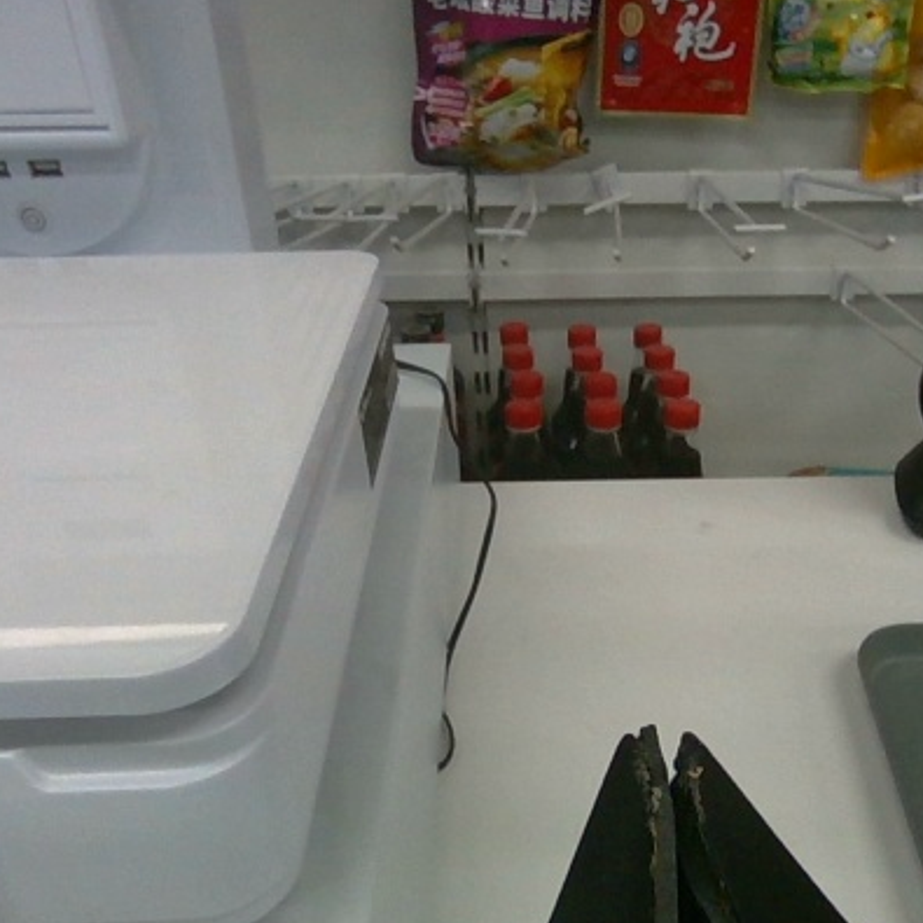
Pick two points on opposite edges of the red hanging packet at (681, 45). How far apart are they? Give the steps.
Real size ~ 14.3 cm
Edge pixels: (601, 42), (755, 48)
Apparent size = sqrt((755 - 601)**2 + (48 - 42)**2) = 154 px
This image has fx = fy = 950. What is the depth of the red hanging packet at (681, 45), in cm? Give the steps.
Distance from the camera = focal length * real size / apparent size = 950 * 14.3 / 154 = 88.2 cm
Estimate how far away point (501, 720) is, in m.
0.45
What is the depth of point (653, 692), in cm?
46.8
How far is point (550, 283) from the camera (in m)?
1.02
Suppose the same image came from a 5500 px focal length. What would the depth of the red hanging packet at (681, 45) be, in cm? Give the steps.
Distance from the camera = focal length * real size / apparent size = 5500 * 14.3 / 154 = 510.7 cm
